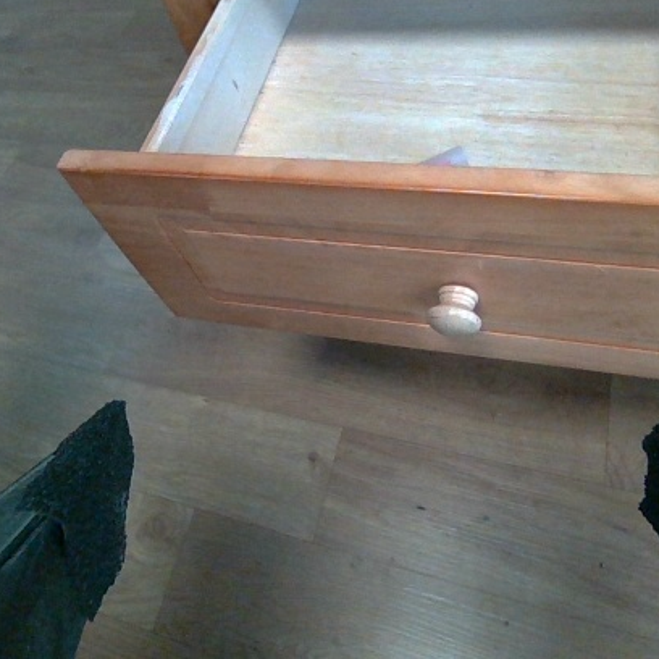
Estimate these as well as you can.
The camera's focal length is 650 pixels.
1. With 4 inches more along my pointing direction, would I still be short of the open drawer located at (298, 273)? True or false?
True
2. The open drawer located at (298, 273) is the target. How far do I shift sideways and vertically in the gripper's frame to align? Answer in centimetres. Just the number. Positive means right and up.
[-2.4, -8.9]
